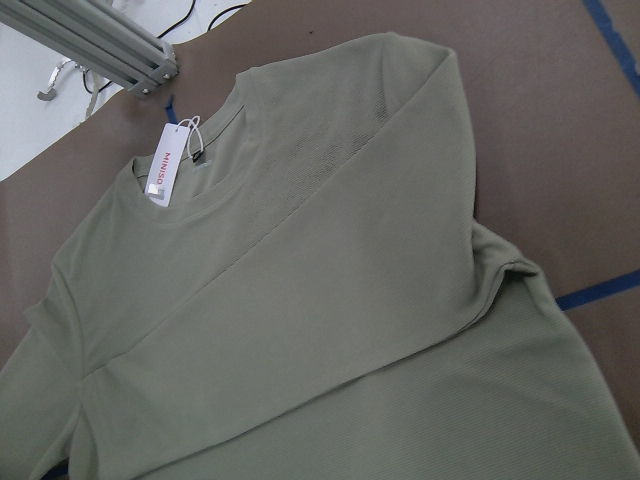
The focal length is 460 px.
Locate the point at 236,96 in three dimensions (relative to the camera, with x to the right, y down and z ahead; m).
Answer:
(-0.090, -0.151, 0.491)

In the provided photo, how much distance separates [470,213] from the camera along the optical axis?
0.352 meters

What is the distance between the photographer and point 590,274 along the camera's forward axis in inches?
12.89

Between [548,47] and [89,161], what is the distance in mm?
521

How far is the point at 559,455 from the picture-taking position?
318 mm

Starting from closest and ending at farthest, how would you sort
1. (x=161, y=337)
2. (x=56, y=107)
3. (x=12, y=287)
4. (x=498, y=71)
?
(x=498, y=71)
(x=161, y=337)
(x=12, y=287)
(x=56, y=107)

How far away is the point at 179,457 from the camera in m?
0.451

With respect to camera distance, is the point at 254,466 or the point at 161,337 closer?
the point at 254,466

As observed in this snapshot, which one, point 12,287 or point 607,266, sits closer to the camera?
point 607,266

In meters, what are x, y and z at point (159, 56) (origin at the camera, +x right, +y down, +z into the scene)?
(-0.174, -0.196, 0.498)

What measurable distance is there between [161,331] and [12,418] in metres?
0.269

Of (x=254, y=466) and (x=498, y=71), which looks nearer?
(x=498, y=71)

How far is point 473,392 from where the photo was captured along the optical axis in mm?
343

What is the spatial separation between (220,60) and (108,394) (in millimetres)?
387

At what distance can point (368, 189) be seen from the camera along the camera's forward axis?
40.6 cm

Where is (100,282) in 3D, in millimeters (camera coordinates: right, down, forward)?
(-258, 51, 541)

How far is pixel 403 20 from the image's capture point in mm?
420

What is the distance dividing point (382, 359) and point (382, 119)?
20.9cm

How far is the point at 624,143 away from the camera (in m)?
0.330

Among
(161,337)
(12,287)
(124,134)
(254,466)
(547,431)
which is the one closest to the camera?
(547,431)

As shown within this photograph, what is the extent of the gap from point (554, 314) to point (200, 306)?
1.054ft

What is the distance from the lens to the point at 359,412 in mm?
380

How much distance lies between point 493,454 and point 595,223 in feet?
0.597
